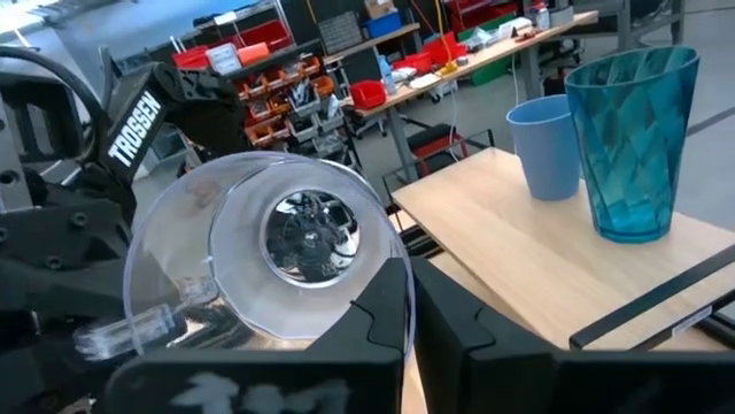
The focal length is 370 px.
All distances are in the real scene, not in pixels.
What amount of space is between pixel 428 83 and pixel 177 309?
2292 mm

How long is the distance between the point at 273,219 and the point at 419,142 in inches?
105.73

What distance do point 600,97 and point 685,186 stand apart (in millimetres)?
2130

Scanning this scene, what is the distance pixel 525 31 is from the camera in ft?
8.401

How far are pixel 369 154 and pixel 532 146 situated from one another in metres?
3.253

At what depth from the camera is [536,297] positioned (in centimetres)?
33.0

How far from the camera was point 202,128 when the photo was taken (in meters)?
0.452

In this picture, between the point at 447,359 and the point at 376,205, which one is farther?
the point at 376,205

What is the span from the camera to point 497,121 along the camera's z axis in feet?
11.287

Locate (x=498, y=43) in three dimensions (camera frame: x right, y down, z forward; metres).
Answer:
(0.911, -1.162, 2.586)

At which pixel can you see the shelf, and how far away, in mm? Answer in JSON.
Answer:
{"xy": [539, 248], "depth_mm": 380}

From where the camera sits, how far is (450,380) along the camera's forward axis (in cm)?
6.6

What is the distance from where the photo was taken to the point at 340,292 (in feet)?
0.439

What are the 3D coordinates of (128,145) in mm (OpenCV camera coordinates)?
(-200, -53, 305)

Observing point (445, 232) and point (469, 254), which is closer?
point (469, 254)

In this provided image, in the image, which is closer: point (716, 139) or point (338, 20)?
point (716, 139)

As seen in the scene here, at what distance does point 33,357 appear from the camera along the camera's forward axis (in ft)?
0.408

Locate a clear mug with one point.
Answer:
(270, 259)

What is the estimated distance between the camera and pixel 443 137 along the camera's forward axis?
9.017 ft
